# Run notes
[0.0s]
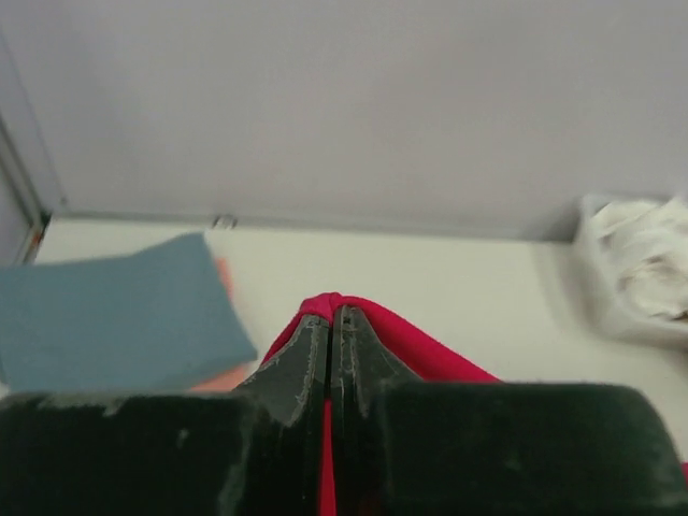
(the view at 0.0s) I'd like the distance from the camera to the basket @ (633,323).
That's 673mm.

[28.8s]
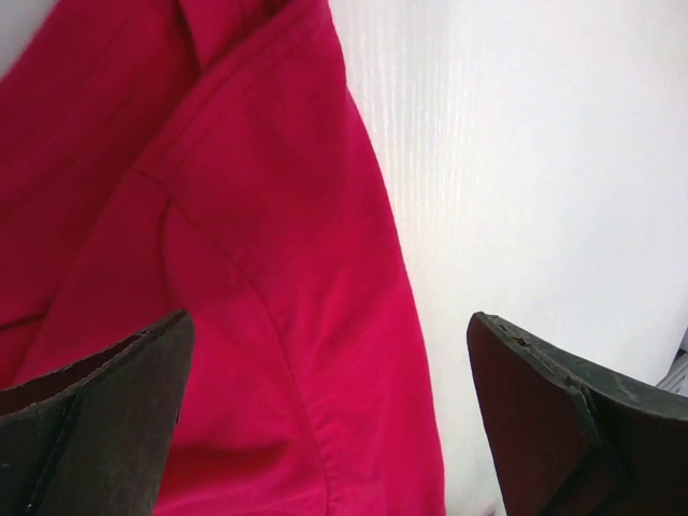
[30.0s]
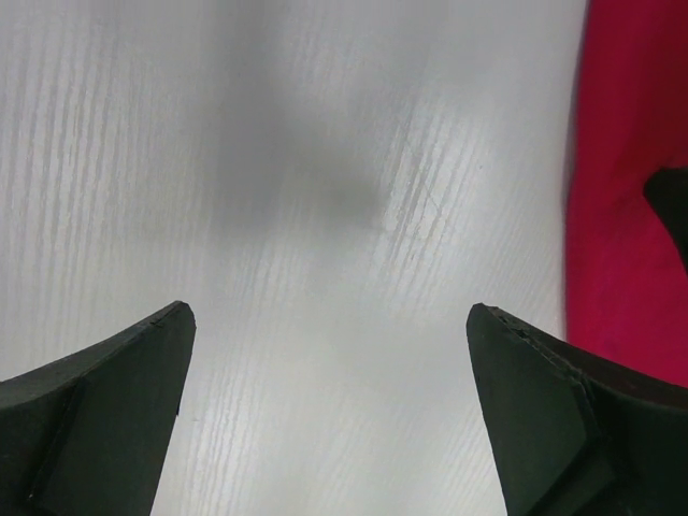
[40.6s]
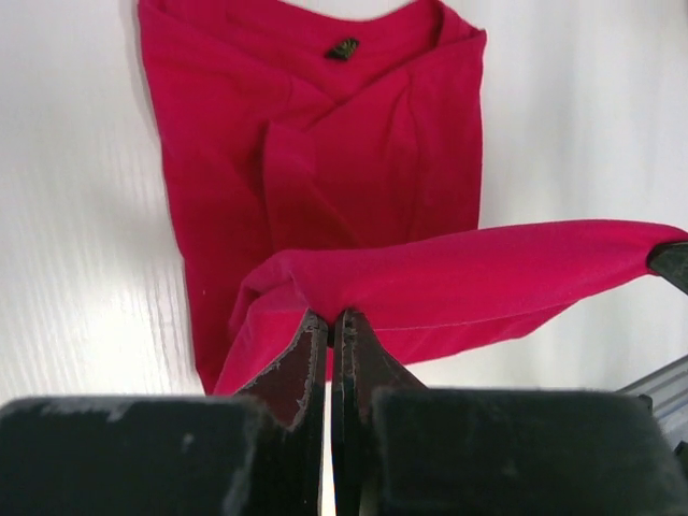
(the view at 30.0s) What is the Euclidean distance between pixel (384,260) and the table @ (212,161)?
Close to 80mm.

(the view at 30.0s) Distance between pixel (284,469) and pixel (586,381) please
About 188mm, straight-line.

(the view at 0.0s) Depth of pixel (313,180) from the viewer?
That's 739mm.

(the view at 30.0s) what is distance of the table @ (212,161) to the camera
Somewhere near 168mm.

